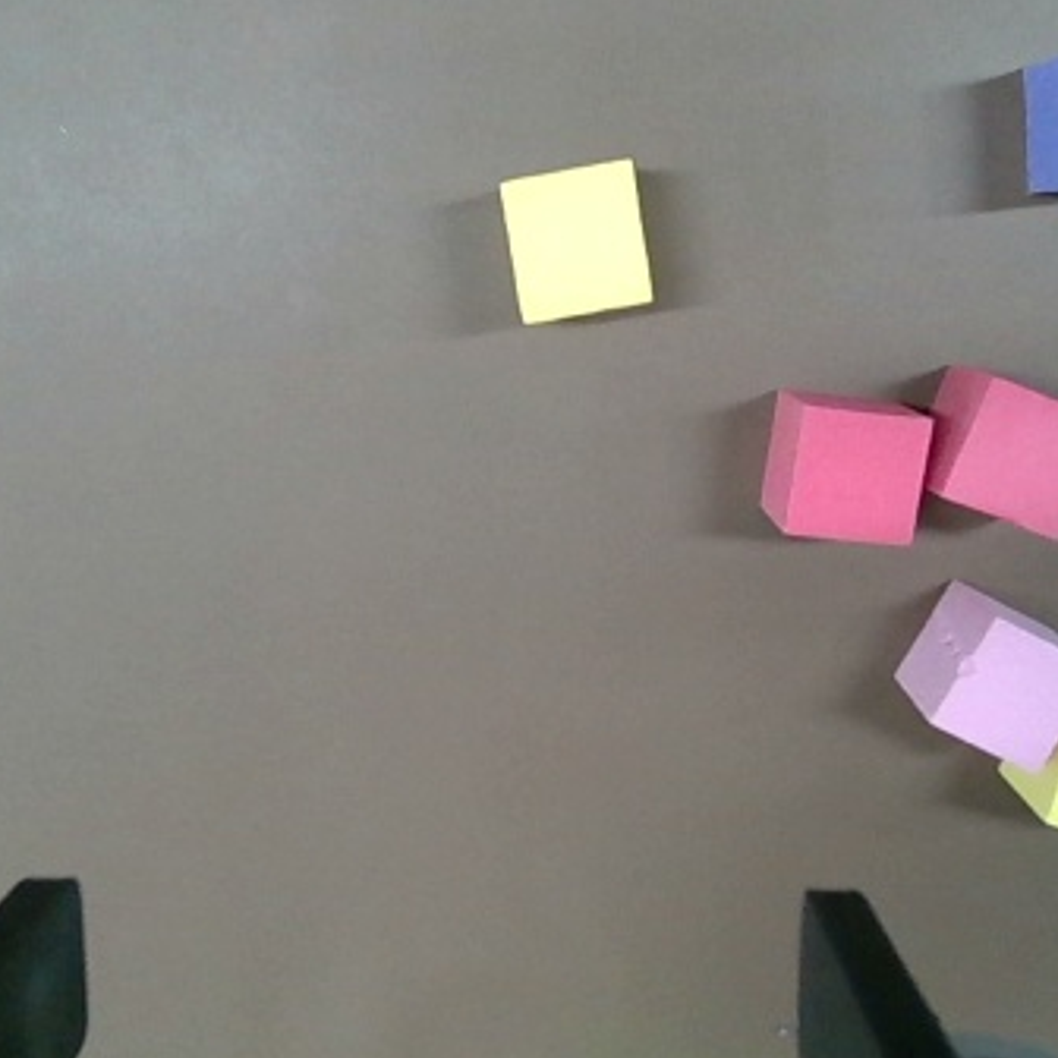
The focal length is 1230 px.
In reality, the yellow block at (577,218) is 5.8 cm wide.
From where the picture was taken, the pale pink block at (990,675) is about 57.1 cm away.
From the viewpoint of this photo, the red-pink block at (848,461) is 55.2 cm away.
